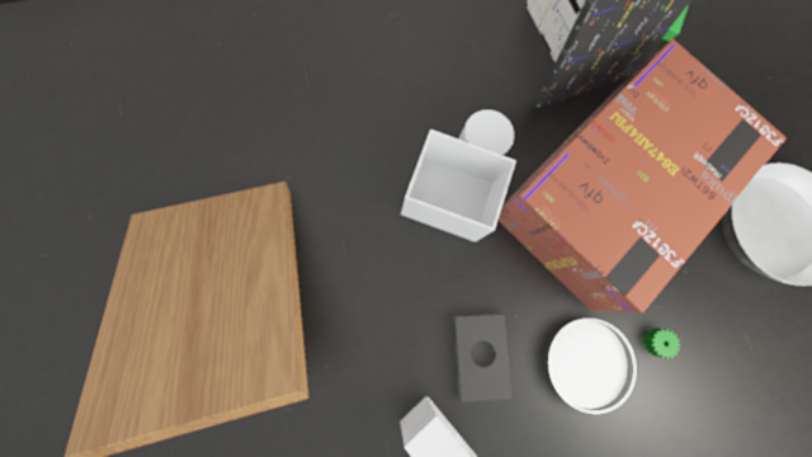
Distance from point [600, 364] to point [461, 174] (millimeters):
256
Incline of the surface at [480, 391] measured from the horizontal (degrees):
0
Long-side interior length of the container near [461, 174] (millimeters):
86
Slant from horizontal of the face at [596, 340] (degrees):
0
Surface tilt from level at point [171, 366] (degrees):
29
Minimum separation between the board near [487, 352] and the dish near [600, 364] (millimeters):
41
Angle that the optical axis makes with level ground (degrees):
78
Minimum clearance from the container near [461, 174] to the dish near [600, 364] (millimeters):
128
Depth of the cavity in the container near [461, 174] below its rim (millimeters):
69
